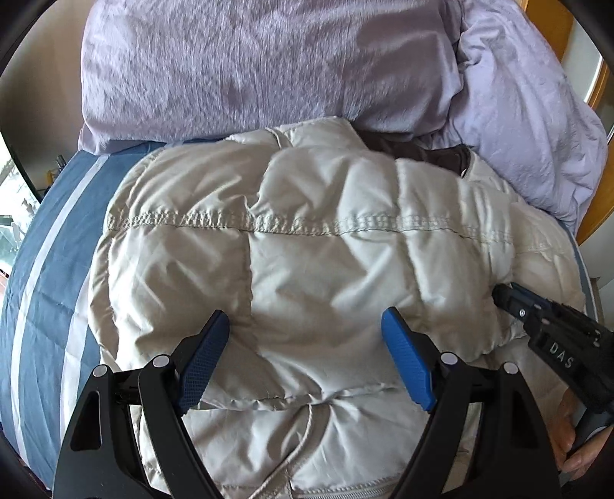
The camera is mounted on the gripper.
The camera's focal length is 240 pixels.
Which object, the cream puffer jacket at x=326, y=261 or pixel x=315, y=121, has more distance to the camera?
pixel x=315, y=121
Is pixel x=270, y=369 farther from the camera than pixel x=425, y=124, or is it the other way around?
pixel x=425, y=124
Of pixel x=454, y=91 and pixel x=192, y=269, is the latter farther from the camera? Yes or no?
no
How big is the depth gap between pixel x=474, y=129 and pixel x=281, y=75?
5.0 cm
